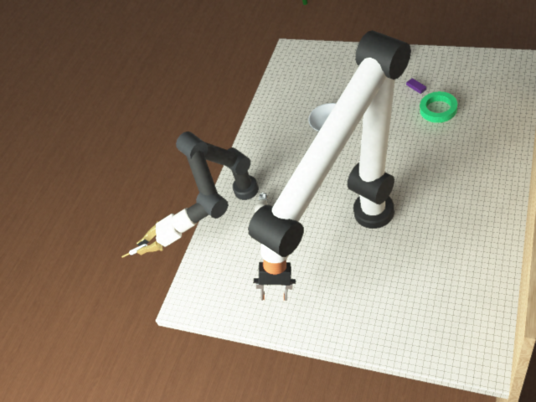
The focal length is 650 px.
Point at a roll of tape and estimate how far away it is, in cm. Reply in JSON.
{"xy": [441, 115], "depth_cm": 198.6}
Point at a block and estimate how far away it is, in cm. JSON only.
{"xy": [416, 85], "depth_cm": 209.8}
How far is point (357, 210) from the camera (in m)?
1.817
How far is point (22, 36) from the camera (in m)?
4.066
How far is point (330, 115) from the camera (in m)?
1.465
